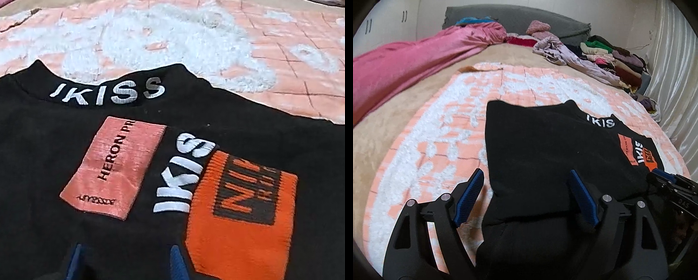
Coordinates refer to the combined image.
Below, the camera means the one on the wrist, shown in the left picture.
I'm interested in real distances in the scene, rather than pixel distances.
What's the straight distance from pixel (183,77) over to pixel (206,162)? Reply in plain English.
That's roughly 100 mm.

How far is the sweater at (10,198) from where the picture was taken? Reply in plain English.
I'd say 149 mm.

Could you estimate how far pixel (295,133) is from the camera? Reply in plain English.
Depth: 196 mm.

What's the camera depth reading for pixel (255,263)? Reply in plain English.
The depth is 123 mm.

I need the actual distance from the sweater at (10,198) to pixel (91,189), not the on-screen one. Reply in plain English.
Somewhere around 47 mm.

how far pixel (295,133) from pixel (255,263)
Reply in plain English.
My estimate is 105 mm.

